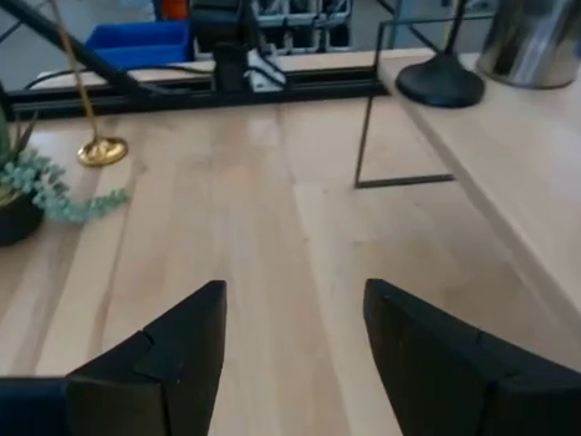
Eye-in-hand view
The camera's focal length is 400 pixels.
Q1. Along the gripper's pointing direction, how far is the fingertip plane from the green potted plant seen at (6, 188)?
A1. 281mm

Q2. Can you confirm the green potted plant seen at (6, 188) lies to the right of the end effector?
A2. no

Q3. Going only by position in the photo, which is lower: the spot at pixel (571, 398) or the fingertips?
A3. the spot at pixel (571, 398)

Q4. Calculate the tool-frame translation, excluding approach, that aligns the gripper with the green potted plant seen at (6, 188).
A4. left: 252mm, down: 44mm

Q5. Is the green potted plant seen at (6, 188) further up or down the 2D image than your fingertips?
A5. up

